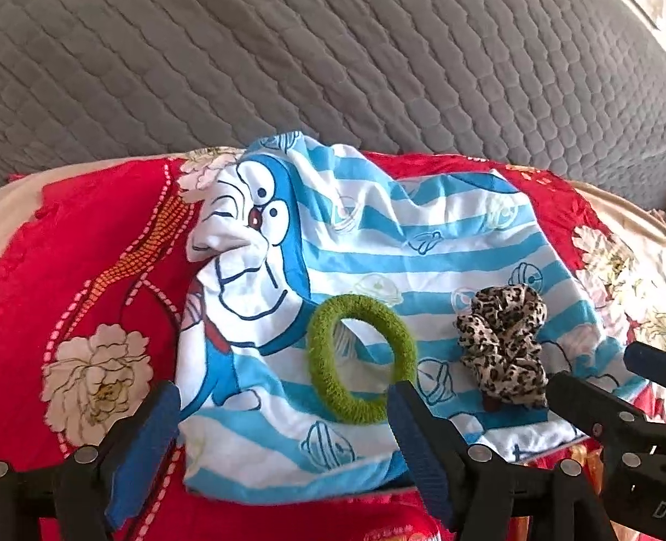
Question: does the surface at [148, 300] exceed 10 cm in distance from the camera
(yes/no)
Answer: Yes.

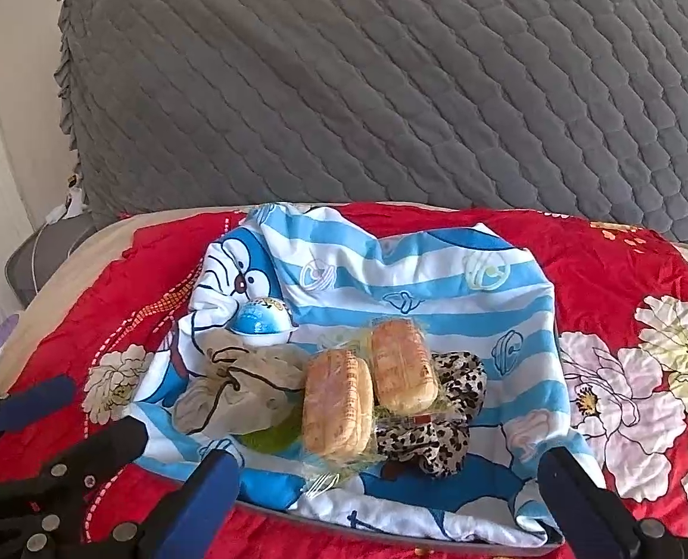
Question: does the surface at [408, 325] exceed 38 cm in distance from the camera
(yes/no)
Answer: No.

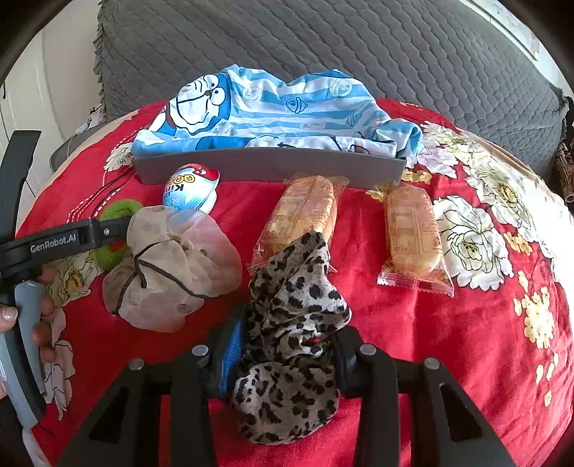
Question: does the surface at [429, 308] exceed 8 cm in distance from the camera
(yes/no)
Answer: Yes.

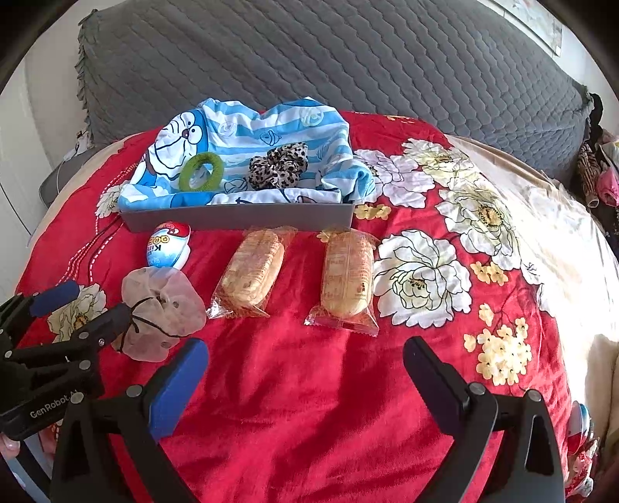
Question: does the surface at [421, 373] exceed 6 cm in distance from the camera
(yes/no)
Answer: Yes.

